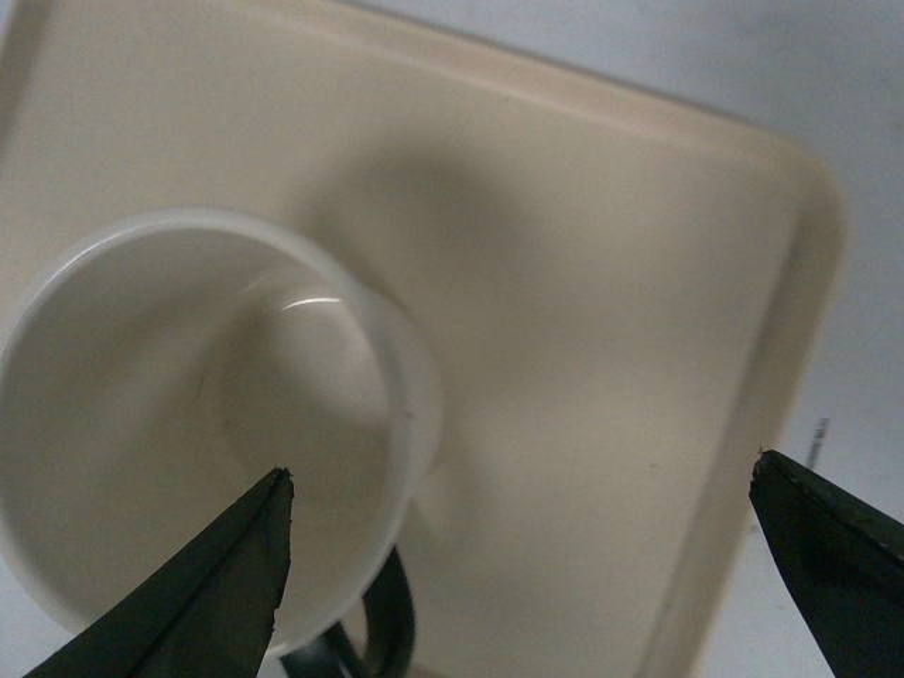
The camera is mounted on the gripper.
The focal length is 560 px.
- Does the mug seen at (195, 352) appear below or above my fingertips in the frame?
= above
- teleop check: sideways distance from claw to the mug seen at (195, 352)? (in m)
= left: 0.097
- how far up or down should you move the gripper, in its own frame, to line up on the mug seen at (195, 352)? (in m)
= down: 0.029
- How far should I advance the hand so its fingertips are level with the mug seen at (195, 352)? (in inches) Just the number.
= 3.5
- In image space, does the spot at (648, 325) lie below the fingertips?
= no
